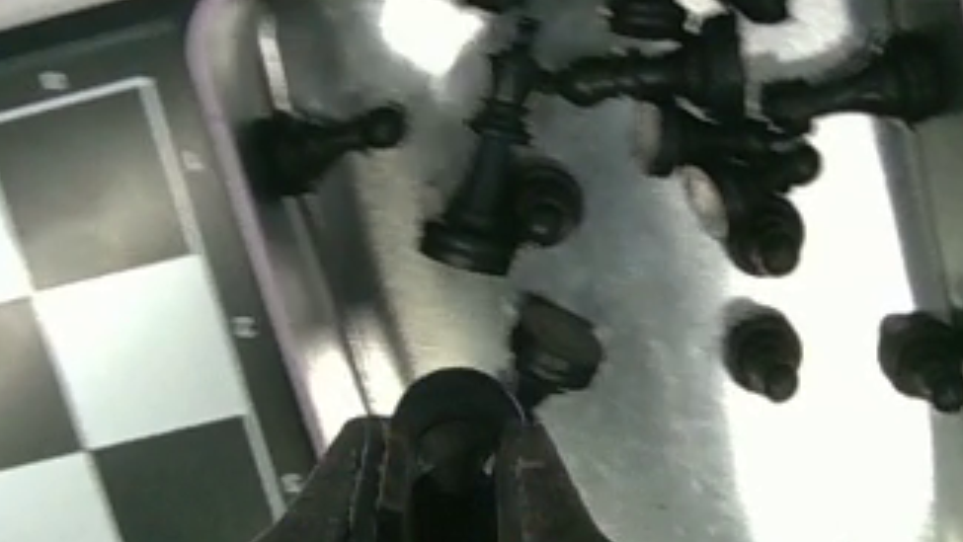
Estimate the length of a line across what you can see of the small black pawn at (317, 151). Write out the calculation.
Physical size ≈ 2.6 cm
Endpoints: (250, 157), (395, 146)
Size in pixels = sqrt((395 - 250)^2 + (157 - 146)^2) = 145 px
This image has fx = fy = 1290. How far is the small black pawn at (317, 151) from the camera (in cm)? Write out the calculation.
Depth = focal length * physical size / size in pixels = 1290 * 2.6 / 145 = 23.1 cm
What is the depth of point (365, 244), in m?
0.249
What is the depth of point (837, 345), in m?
0.252
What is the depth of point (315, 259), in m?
0.248
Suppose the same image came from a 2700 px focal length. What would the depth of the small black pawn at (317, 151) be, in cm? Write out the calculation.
Depth = focal length * physical size / size in pixels = 2700 * 2.6 / 145 = 48.4 cm
